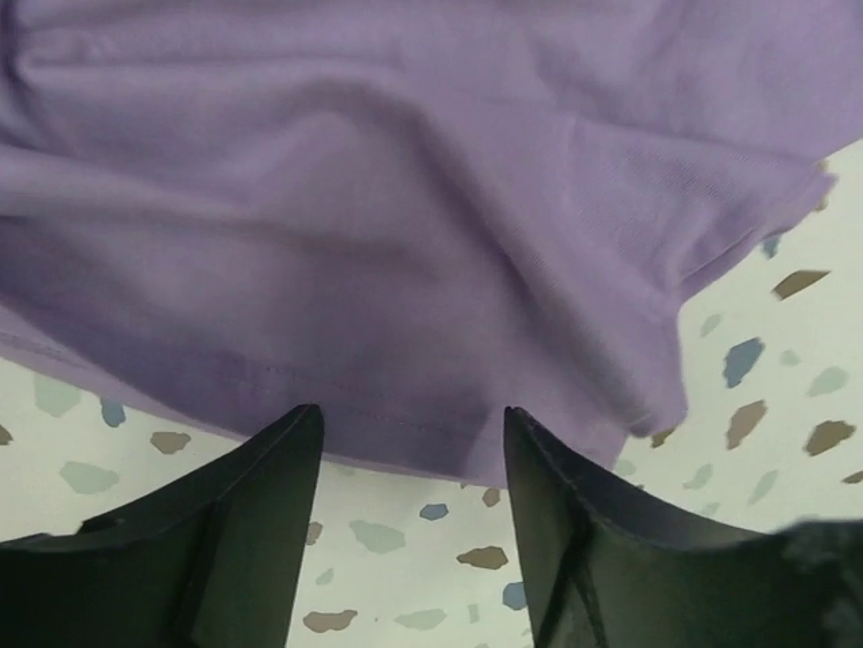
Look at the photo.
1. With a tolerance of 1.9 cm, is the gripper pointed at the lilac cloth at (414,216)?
no
